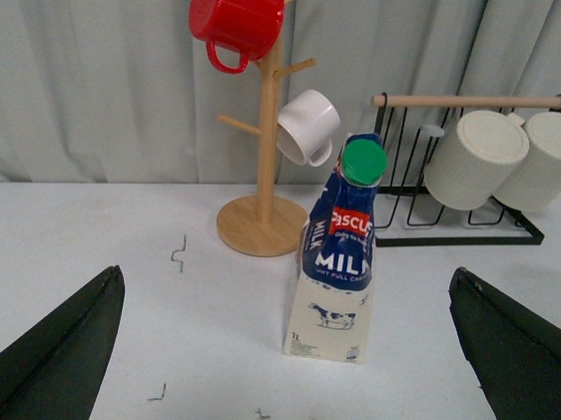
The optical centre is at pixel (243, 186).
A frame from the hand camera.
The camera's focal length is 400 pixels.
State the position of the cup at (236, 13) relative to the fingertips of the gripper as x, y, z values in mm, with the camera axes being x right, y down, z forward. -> [-16, -175, 251]
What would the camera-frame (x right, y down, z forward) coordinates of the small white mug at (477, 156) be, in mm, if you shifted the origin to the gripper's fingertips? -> [236, -53, 312]
